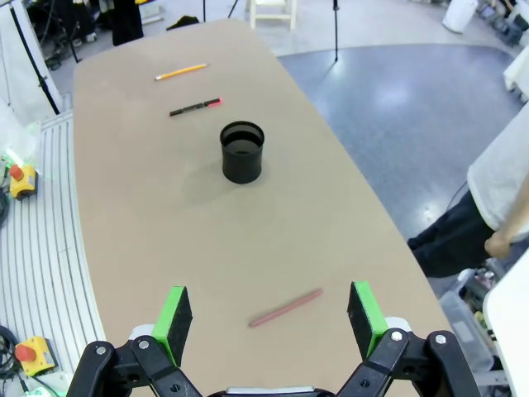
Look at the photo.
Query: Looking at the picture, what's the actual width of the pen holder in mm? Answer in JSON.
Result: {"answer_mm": 71}
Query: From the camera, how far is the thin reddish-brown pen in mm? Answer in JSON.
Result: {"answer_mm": 509}
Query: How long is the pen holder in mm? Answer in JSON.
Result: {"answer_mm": 125}
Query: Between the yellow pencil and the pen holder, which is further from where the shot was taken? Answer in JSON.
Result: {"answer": "yellow pencil"}
